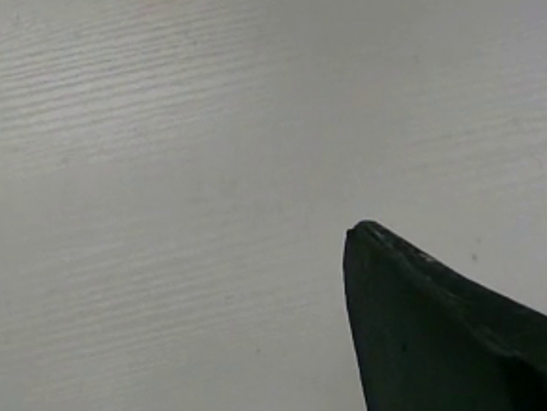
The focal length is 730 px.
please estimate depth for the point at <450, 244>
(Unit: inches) 12.8 inches
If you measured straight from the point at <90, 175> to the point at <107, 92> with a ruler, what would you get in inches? 1.5 inches
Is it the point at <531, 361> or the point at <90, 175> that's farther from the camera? the point at <90, 175>
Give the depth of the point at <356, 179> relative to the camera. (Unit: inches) 12.8 inches
